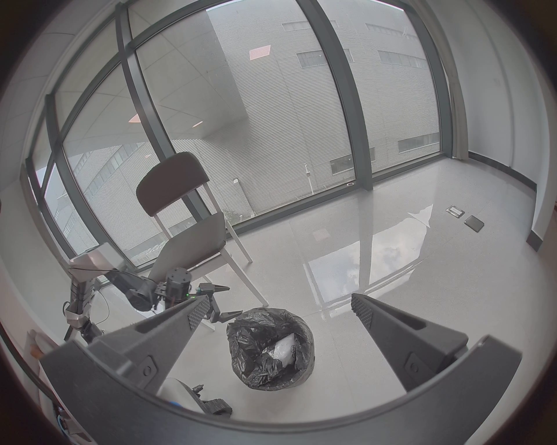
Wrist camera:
Pixel (268, 200): less than 300 centimetres from camera?
[a] No
[b] Yes
[b] Yes
pixel (392, 184) vs pixel (230, 100), which is further away
[a] pixel (392, 184)
[b] pixel (230, 100)
[a] pixel (392, 184)
distance camera pixel (253, 283)
[a] 86.1 centimetres
[b] 59.3 centimetres
[a] 86.1 centimetres
What's the camera depth reading for pixel (322, 97)?
[a] 261.2 centimetres
[b] 94.7 centimetres
[c] 132.8 centimetres
[d] 186.2 centimetres
[b] 94.7 centimetres
Report the depth value at pixel (244, 141).
[a] 167.5 centimetres
[b] 66.9 centimetres
[c] 265.1 centimetres
[d] 105.9 centimetres
[d] 105.9 centimetres
Is it more than 50 centimetres from the camera to pixel (203, 119)?
[a] No
[b] Yes
[b] Yes
